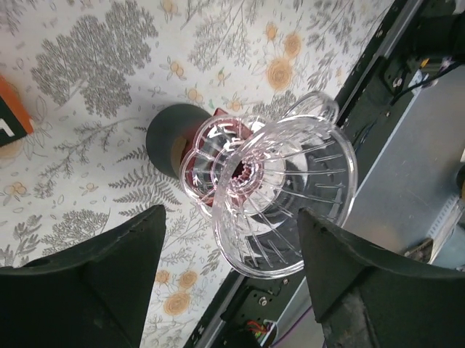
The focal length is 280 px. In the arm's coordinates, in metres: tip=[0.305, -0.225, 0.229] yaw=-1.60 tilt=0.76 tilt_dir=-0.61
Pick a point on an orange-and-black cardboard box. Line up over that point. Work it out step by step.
Orange-and-black cardboard box: pixel (15, 119)
Going straight down, the gripper lands at: (216, 203)
Gap right in the image ≈ -0.110 m
Gap up in the image ≈ 0.042 m
Image right, in the arm's axes = (cos(yaw), sin(yaw)) = (cos(-1.60), sin(-1.60)) = (-0.029, -1.000)
Image up, in the arm's axes = (-sin(yaw), cos(yaw)) = (1.000, -0.029)
Move = gap right × image right + gap up × image up = -0.110 × (-0.029, -1.000) + 0.042 × (1.000, -0.029) = (0.045, 0.109) m
Target = tip + move = (0.305, -0.225) + (0.045, 0.109) = (0.350, -0.116) m
Distance to move = √(0.045² + 0.109²) = 0.118 m
Already lined up (within 0.02 m)? 0.118 ≥ 0.02, so no
